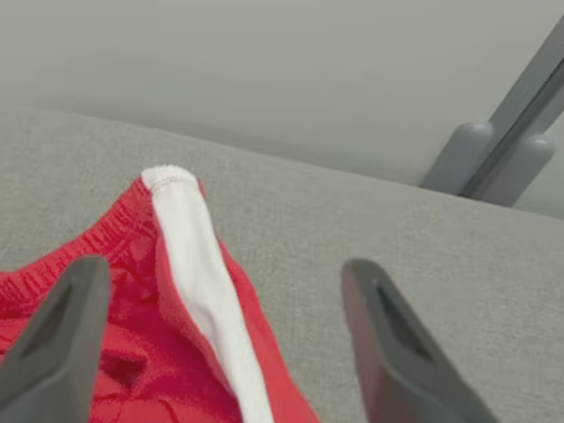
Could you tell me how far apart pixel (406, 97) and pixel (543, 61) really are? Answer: 13.3 cm.
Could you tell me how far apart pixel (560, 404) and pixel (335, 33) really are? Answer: 41.0 cm.
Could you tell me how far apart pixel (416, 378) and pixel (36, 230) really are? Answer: 28.1 cm.
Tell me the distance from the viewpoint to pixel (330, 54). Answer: 62.8 cm.
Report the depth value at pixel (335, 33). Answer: 60.7 cm.
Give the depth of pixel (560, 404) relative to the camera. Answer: 31.4 cm.
